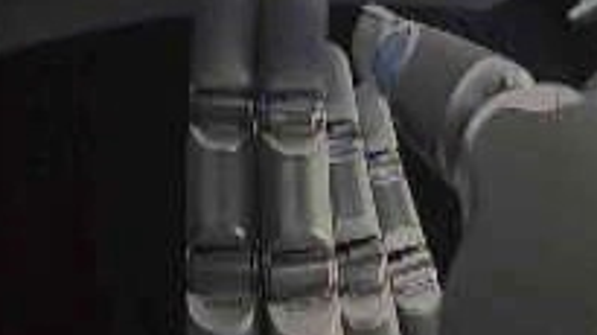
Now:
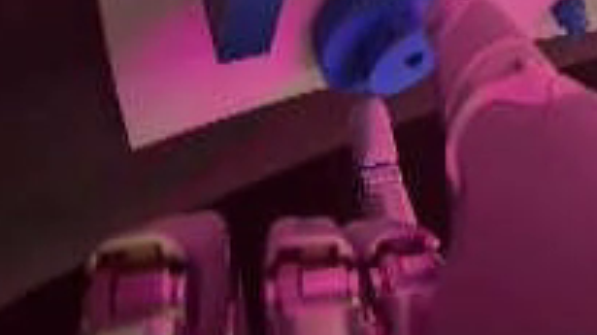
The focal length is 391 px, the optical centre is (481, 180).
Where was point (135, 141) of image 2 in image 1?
out of view
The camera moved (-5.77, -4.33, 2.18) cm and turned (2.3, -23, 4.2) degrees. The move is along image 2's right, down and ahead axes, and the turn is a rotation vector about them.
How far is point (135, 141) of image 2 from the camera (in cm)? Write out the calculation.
In image 1: out of view, so can't triangulate
Depth by eye ≈ 10.1 cm
